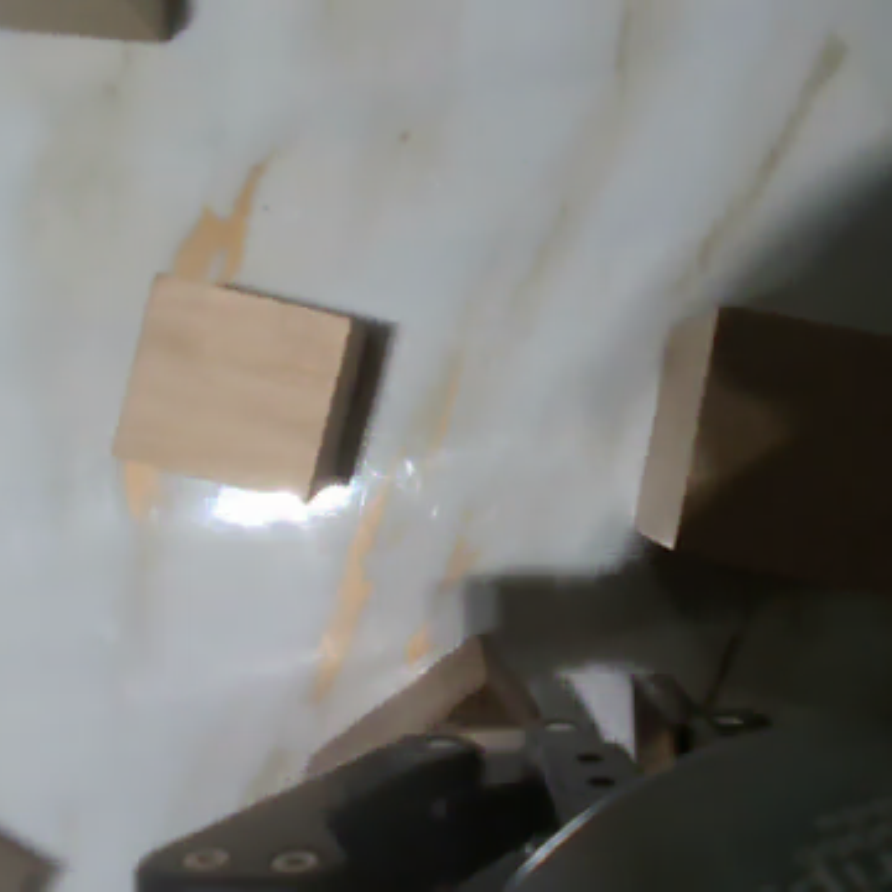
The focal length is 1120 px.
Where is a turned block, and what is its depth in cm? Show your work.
Location: (244, 367)
Opposite edges: (219, 481), (263, 298)
Apparent size = sqrt((263 - 219)^2 + (481 - 298)^2) = 188 px
Actual size: about 4.6 cm
Distance from the camera = focal length * actual size / apparent size = 1120 * 4.6 / 188 = 27.4 cm
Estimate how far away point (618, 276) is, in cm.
31.9
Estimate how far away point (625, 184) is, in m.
0.32
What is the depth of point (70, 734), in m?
0.33
